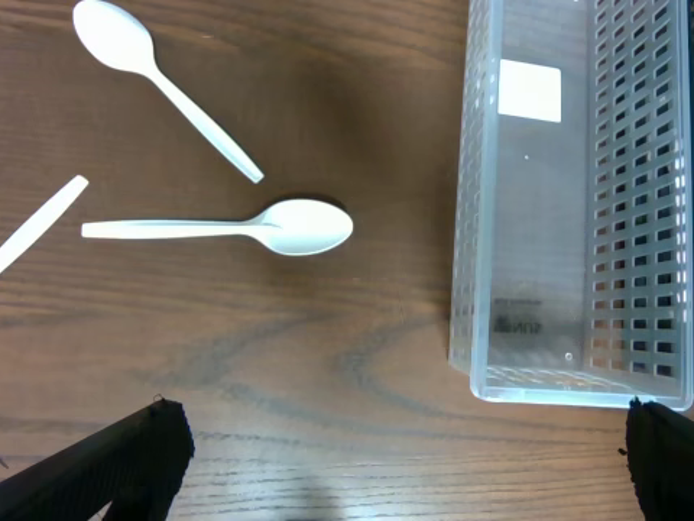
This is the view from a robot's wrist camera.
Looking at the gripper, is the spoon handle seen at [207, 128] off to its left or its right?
Left, judging by the image.
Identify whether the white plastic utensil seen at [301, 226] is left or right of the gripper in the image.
Easy: left.
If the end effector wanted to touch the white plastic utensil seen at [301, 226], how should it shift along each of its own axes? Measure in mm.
You'd move 66 mm left, 44 mm down and 217 mm forward.
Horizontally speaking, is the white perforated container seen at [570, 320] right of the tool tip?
Yes
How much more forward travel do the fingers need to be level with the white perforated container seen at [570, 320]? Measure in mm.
220 mm or so.
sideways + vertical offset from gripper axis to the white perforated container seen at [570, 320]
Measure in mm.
You'd move 123 mm right and 119 mm down.
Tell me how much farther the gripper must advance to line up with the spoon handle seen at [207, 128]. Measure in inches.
9.7 in ahead.
